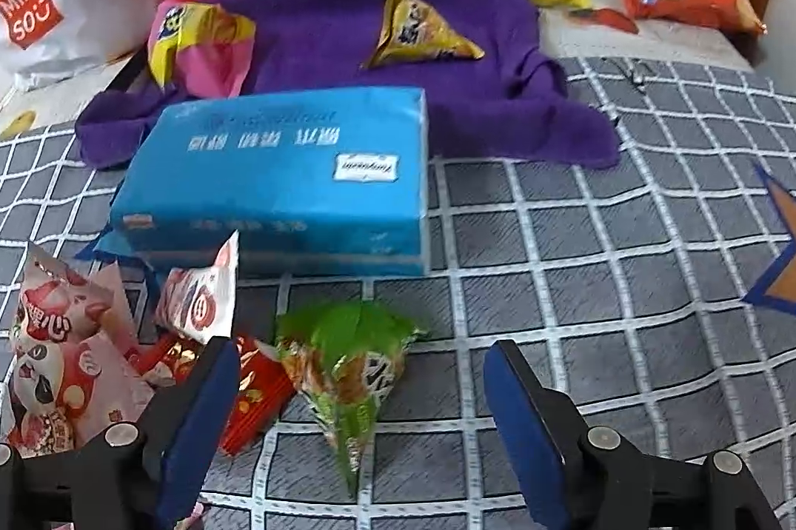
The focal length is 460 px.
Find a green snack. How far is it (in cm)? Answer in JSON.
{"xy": [352, 361], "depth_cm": 14.7}
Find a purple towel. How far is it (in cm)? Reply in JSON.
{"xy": [338, 50], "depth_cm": 35.8}
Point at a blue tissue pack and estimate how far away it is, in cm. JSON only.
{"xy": [277, 175], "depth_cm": 19.7}
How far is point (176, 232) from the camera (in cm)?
20.6
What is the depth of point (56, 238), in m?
0.269
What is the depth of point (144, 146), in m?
0.225
